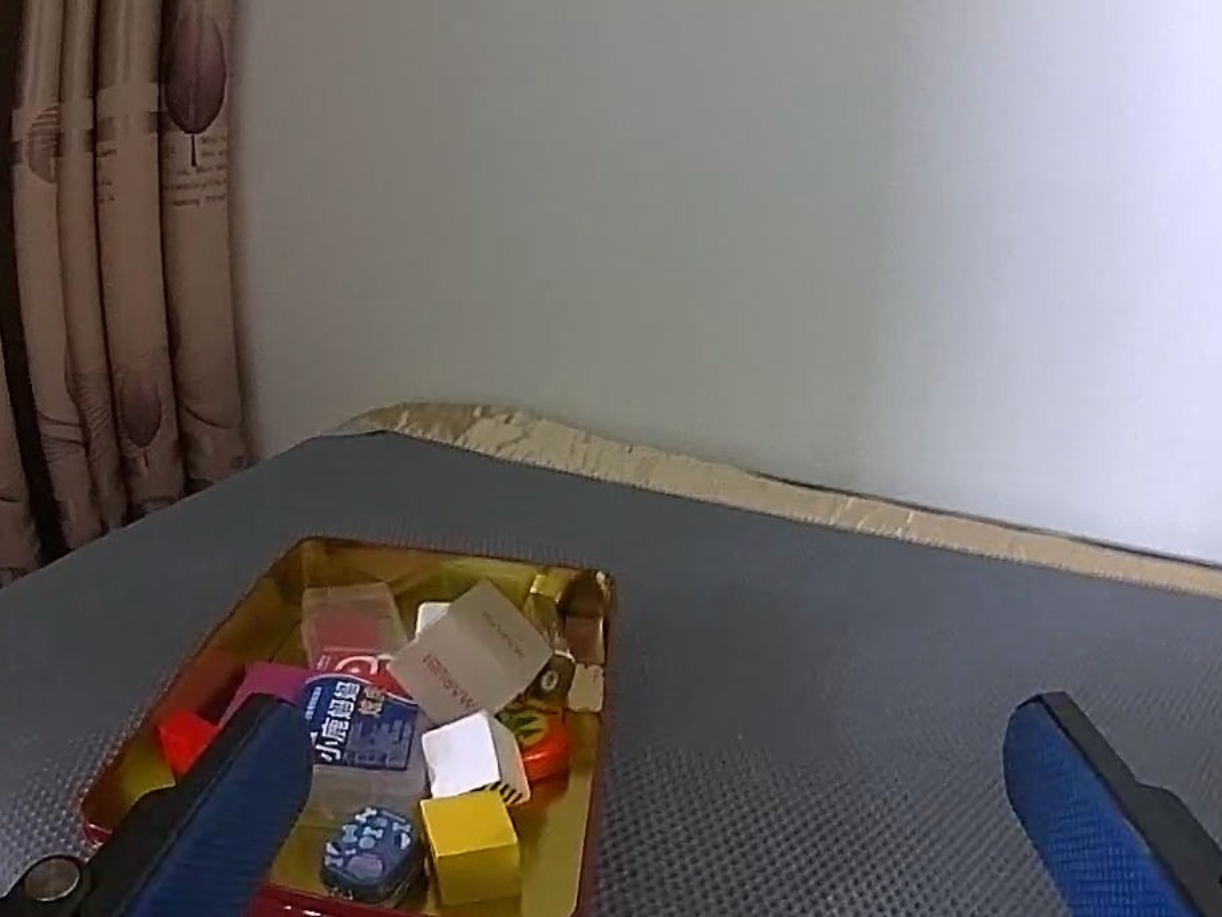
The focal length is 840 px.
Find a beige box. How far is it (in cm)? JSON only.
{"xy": [471, 653], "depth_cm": 32.4}
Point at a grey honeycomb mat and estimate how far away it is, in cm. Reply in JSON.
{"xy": [932, 755], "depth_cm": 39.1}
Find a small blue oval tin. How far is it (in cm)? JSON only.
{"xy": [370, 846], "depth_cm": 27.2}
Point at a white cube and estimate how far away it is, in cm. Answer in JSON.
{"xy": [465, 755], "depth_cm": 30.5}
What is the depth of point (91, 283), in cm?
73.5
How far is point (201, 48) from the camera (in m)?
0.76
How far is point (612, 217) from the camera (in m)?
0.72
